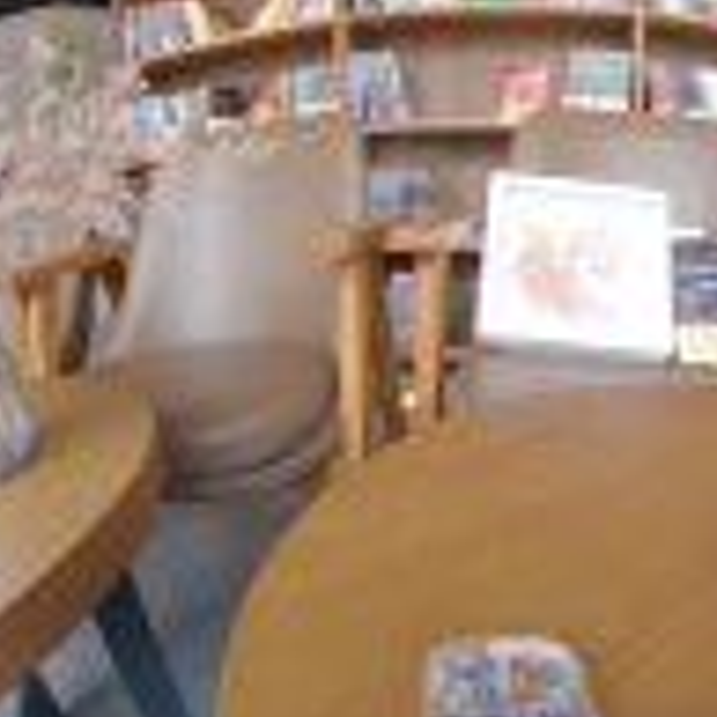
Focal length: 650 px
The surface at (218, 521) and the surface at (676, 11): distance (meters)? 1.906
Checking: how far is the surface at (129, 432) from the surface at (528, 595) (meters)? 0.364
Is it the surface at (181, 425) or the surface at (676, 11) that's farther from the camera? surface at (676, 11)
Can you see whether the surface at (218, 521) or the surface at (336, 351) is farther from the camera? surface at (218, 521)
